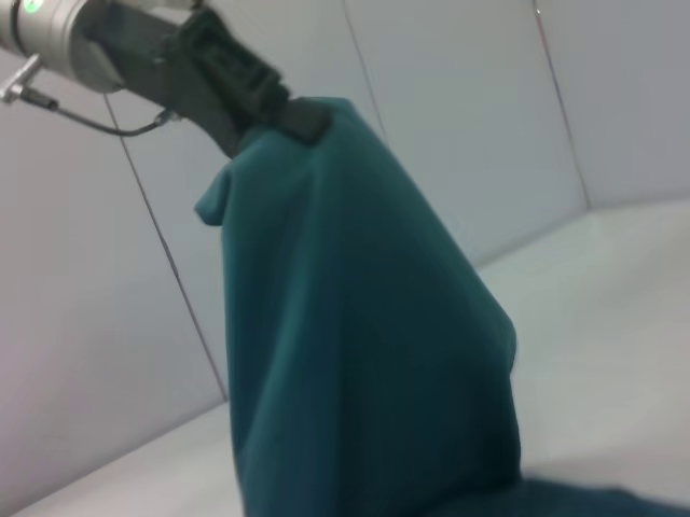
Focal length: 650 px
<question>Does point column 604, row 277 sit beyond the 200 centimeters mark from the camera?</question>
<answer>no</answer>
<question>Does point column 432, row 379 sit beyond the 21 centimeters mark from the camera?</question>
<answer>yes</answer>
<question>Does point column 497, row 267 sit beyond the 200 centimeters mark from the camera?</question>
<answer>no</answer>
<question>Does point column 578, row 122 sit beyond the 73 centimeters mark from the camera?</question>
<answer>yes</answer>
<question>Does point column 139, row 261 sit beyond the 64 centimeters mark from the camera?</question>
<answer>yes</answer>
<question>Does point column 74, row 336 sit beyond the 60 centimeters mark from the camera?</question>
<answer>yes</answer>
